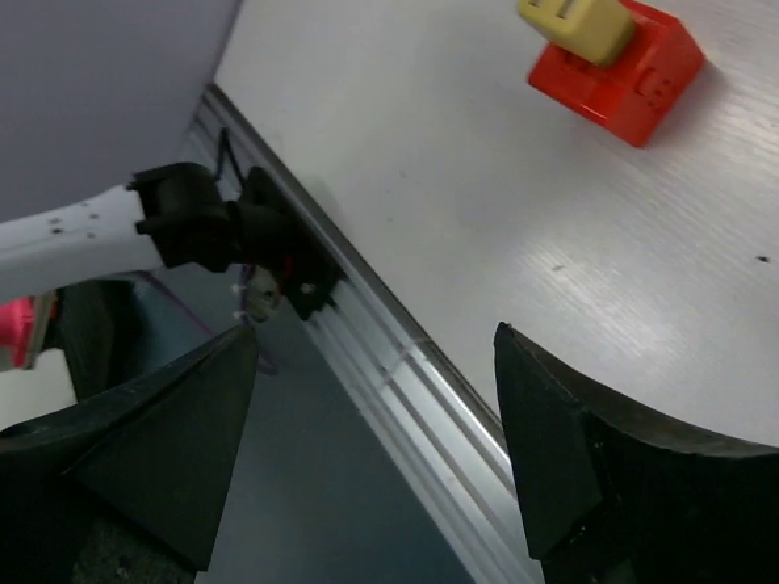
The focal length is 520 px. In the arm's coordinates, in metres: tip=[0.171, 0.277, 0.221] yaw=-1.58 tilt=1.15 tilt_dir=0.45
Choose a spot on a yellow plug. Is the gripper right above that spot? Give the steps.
Yellow plug: at (569, 5)
Going straight down, the gripper lands at: (644, 325)
Gap right in the picture ≈ 0.011 m (as if seen from straight overhead; perspective puts the point's pixel left of the landing spot)
Gap up in the picture ≈ 0.146 m
Picture right, in the arm's axes = (cos(yaw), sin(yaw)) = (cos(-1.58), sin(-1.58)) = (-0.009, -1.000)
Picture up, in the arm's axes = (-sin(yaw), cos(yaw)) = (1.000, -0.009)
Move = gap right × picture right + gap up × picture up = 0.011 × (-0.009, -1.000) + 0.146 × (1.000, -0.009) = (0.146, -0.012) m
New position = tip + move = (0.171, 0.277) + (0.146, -0.012) = (0.317, 0.265) m
Distance to move = √(0.146² + (-0.012)²) = 0.146 m
Lined up (within 0.02 m)? 0.146 ≥ 0.02, so no
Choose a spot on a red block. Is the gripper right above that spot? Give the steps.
Red block: at (627, 97)
Going straight down, the gripper lands at: (644, 325)
Gap right in the picture ≈ 0.016 m (as if seen from straight overhead; perspective puts the point's pixel left of the landing spot)
Gap up in the picture ≈ 0.116 m
Picture right, in the arm's axes = (cos(yaw), sin(yaw)) = (cos(-1.58), sin(-1.58)) = (-0.009, -1.000)
Picture up, in the arm's axes = (-sin(yaw), cos(yaw)) = (1.000, -0.009)
Move = gap right × picture right + gap up × picture up = 0.016 × (-0.009, -1.000) + 0.116 × (1.000, -0.009) = (0.116, -0.017) m
New position = tip + move = (0.171, 0.277) + (0.116, -0.017) = (0.287, 0.260) m
Distance to move = √(0.116² + (-0.017)²) = 0.117 m
Lined up (within 0.02 m)? 0.117 ≥ 0.02, so no
